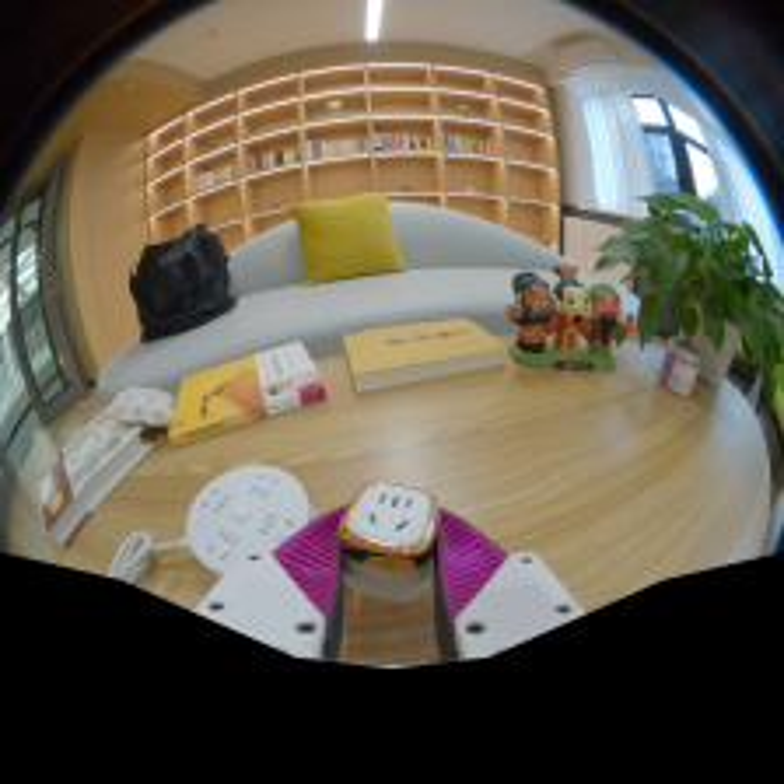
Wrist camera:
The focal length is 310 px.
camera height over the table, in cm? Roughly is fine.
19 centimeters
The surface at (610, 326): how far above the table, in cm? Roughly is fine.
6 centimeters
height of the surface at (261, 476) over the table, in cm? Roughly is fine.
3 centimeters
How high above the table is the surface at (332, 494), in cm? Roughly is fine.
0 centimeters
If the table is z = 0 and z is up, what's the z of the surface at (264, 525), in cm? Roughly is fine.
3 centimeters
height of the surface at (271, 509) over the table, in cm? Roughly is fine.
3 centimeters
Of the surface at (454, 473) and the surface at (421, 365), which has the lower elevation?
the surface at (454, 473)
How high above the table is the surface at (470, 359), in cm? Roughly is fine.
2 centimeters
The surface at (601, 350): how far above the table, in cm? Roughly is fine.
2 centimeters
